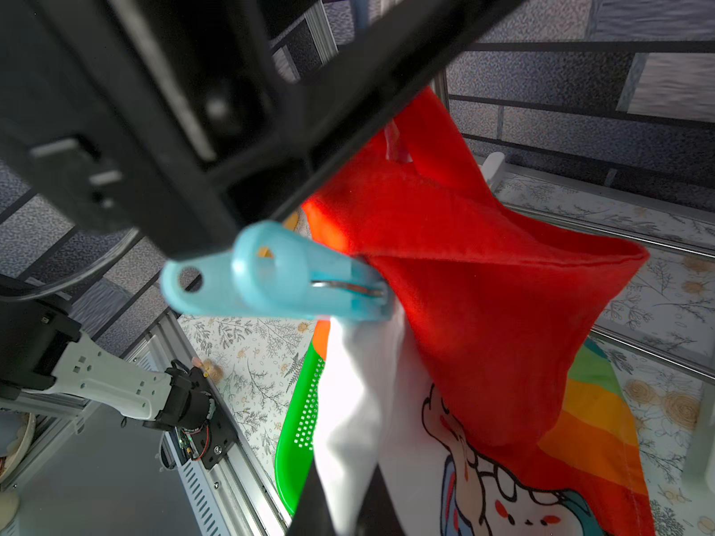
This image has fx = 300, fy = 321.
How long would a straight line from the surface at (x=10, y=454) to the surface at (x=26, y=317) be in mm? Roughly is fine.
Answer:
about 732 mm
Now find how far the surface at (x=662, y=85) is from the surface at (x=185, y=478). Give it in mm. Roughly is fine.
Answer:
about 656 mm
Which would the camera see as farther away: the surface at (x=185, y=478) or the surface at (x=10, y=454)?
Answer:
the surface at (x=10, y=454)
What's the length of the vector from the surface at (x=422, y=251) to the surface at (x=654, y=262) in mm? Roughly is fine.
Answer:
about 567 mm
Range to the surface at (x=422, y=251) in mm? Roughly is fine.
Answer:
about 90 mm
